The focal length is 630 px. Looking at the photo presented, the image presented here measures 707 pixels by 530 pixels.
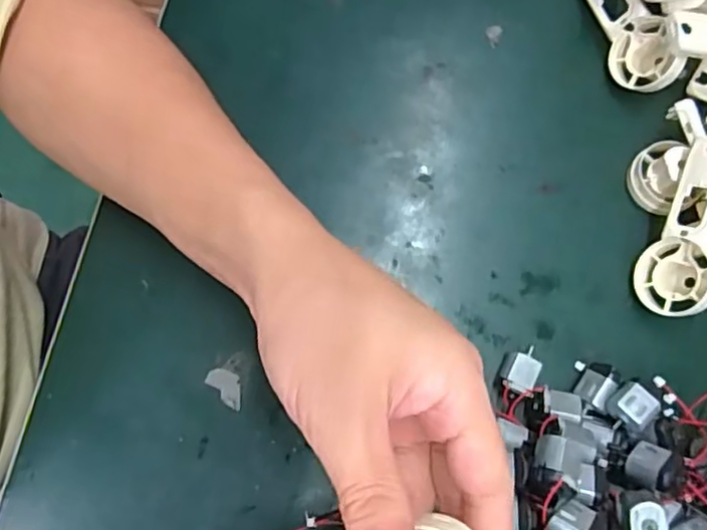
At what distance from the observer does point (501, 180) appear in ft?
1.146

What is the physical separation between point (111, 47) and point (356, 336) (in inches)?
7.18

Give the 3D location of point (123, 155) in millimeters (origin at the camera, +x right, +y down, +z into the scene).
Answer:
(-101, -48, 280)

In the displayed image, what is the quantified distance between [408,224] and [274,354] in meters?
0.152

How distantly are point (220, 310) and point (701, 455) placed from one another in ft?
0.805

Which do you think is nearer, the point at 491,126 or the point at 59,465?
the point at 59,465

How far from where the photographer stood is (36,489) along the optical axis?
306mm

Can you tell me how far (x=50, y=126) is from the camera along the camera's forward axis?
0.295 metres

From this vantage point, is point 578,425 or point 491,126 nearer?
point 578,425

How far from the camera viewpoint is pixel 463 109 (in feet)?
1.179

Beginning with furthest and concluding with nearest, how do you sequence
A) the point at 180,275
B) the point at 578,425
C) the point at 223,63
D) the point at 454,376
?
1. the point at 223,63
2. the point at 180,275
3. the point at 578,425
4. the point at 454,376

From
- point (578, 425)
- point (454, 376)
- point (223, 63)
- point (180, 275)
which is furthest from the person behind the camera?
point (223, 63)

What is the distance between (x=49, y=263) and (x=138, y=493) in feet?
0.806

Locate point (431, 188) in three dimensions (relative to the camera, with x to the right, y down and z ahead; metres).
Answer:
(0.044, -0.043, 0.349)

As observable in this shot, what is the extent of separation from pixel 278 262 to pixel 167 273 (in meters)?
0.123

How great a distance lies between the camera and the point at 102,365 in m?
0.321

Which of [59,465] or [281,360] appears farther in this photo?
[59,465]

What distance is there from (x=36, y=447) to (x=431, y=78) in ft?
0.939

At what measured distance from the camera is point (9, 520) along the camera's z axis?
0.303 metres

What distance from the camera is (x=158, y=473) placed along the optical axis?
310mm

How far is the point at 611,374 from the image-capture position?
30.9 centimetres

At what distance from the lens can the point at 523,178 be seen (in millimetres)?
349

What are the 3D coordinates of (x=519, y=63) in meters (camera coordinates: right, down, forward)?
(0.099, -0.120, 0.369)
